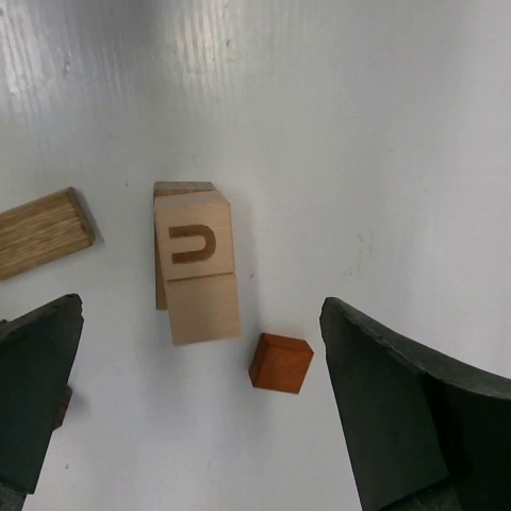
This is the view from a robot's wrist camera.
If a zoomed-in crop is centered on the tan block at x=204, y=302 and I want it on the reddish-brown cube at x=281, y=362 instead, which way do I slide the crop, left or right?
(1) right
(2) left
1

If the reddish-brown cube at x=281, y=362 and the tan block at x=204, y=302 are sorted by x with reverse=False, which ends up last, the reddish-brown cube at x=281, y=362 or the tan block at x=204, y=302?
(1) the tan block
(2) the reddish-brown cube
2

